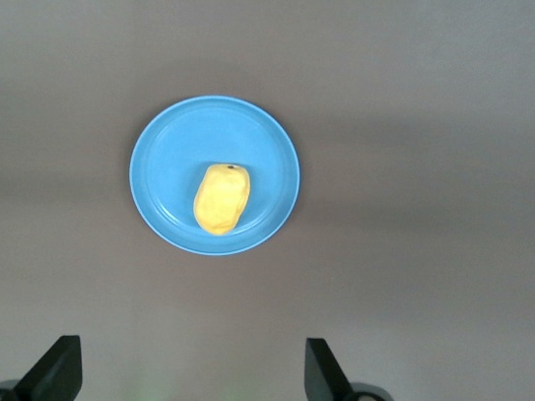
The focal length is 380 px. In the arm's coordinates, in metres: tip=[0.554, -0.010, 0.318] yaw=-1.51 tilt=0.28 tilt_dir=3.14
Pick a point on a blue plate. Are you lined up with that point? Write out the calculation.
Blue plate: pixel (205, 131)
Spot straight below the gripper: (214, 156)
Error right in the picture ≈ -0.010 m
Error up in the picture ≈ 0.030 m
Picture right, in the arm's axes = (cos(yaw), sin(yaw)) = (cos(-1.51), sin(-1.51)) = (0.061, -0.998)
Picture up, in the arm's axes = (-sin(yaw), cos(yaw)) = (0.998, 0.061)
Move = error right × picture right + error up × picture up = -0.010 × (0.061, -0.998) + 0.030 × (0.998, 0.061) = (0.029, 0.012) m
Target = tip + move = (0.554, -0.010) + (0.029, 0.012) = (0.583, 0.002) m
Distance to move = √(0.029² + 0.012²) = 0.031 m
Lined up (within 0.02 m)? 0.031 ≥ 0.02, so no
